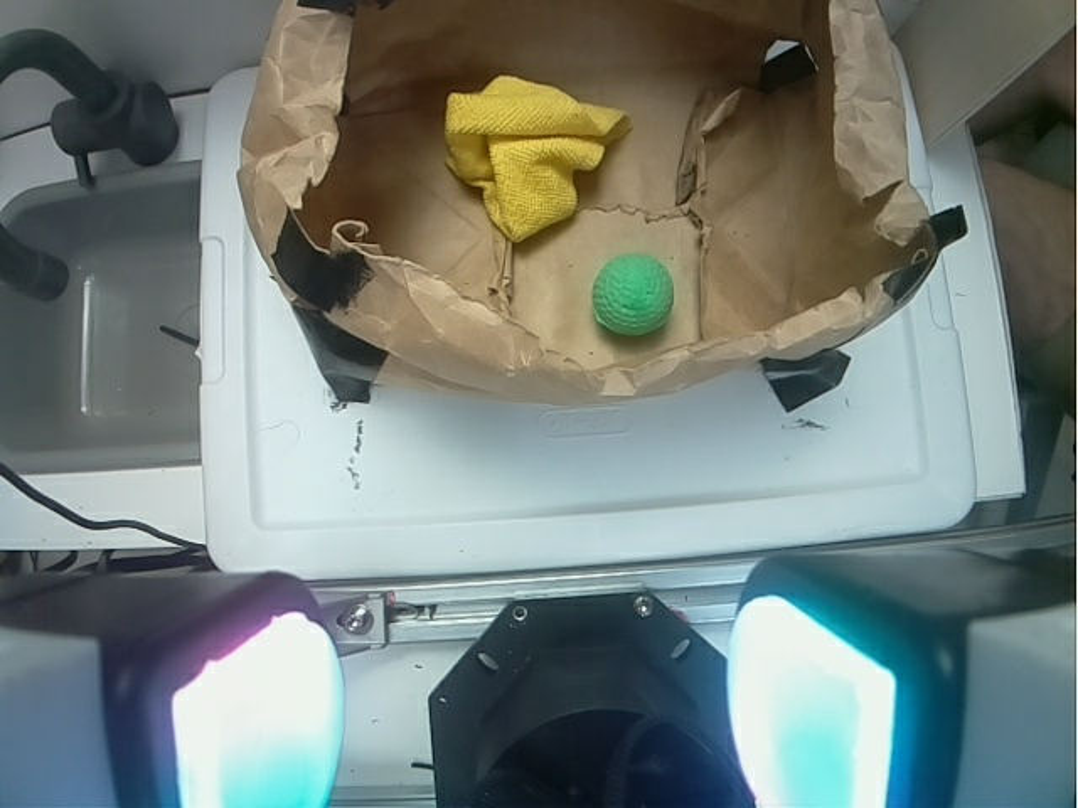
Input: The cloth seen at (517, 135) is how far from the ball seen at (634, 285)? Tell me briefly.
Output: About 90 millimetres apart.
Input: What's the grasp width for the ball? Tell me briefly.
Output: About 37 millimetres across.
